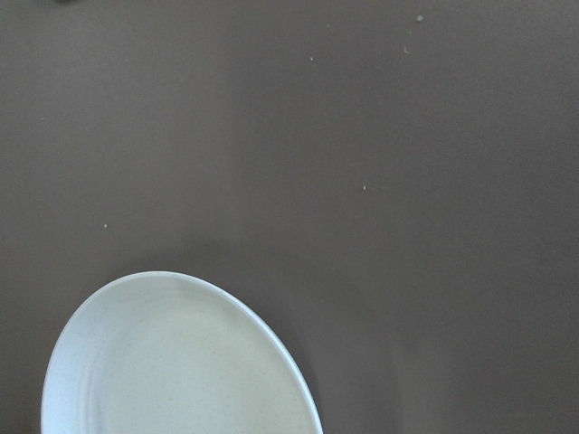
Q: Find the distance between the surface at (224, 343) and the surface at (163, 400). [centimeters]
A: 6.2 cm
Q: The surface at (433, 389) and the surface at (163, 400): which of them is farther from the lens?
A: The surface at (163, 400)
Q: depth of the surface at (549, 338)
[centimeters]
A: 18.8 cm
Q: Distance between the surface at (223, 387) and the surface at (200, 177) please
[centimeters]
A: 12.8 cm
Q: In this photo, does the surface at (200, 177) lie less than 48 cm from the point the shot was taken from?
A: Yes
